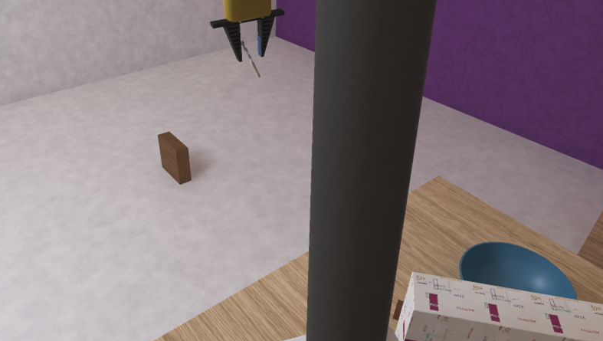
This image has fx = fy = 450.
Which would the camera see as farther away: the point at (558, 288) or the point at (132, 175)?
Options: the point at (558, 288) | the point at (132, 175)
the point at (132, 175)
How far does the camera sit from the point at (448, 149)?
Options: 83.5 cm | 151.8 cm | 275.8 cm | 501.4 cm
275.8 cm
how far away is the point at (405, 119) from the camera in this shot
Options: 30.4 cm | 10.0 cm | 17.5 cm
30.4 cm
At what distance from the camera does the point at (301, 259) appear?
Options: 45.8 cm | 154.8 cm | 284.6 cm | 84.3 cm
84.3 cm
Out of the point at (381, 328) and the point at (155, 227), which is closer in?
Options: the point at (381, 328) | the point at (155, 227)
the point at (381, 328)
How distant is the point at (132, 175) from the point at (381, 328)?
Options: 217.1 cm | 130.5 cm
217.1 cm
what's the real distance the point at (155, 227) to the point at (558, 288)
Options: 169.2 cm | 242.9 cm | 117.8 cm | 82.1 cm
169.2 cm
